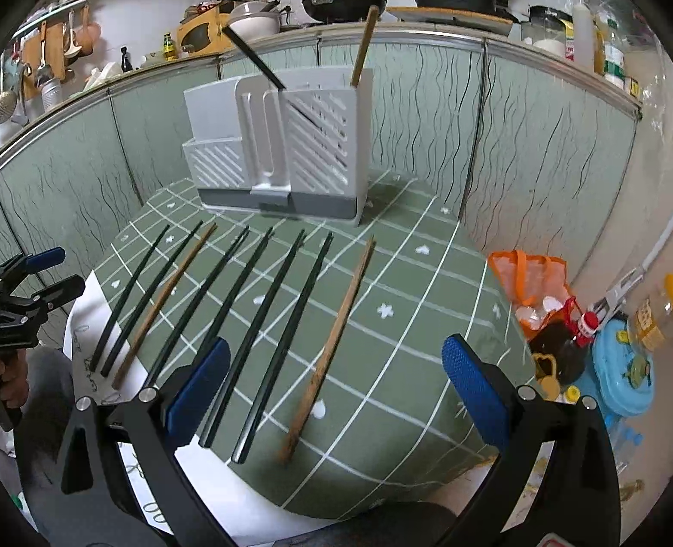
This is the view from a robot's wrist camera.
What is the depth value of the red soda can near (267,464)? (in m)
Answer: no red soda can visible
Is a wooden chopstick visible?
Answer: yes
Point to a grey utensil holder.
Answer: (286,143)
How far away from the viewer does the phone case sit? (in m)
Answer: not visible
